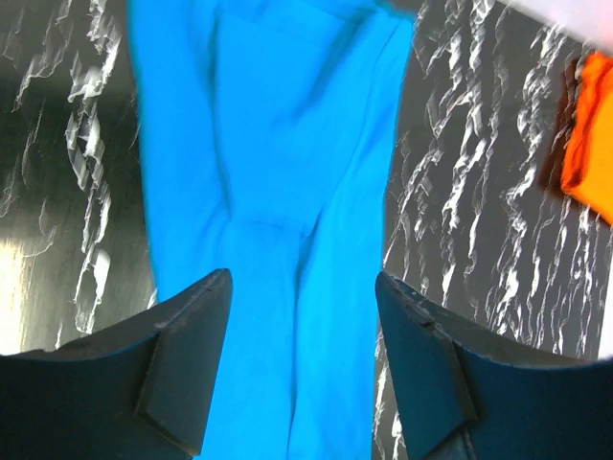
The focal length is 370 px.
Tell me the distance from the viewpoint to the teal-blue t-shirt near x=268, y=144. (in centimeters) 32
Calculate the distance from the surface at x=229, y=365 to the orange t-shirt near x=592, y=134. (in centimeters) 55
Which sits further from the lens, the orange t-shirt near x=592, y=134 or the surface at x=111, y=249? orange t-shirt near x=592, y=134
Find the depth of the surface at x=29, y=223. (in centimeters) 26
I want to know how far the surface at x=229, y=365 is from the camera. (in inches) 13
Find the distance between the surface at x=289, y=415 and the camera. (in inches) 14
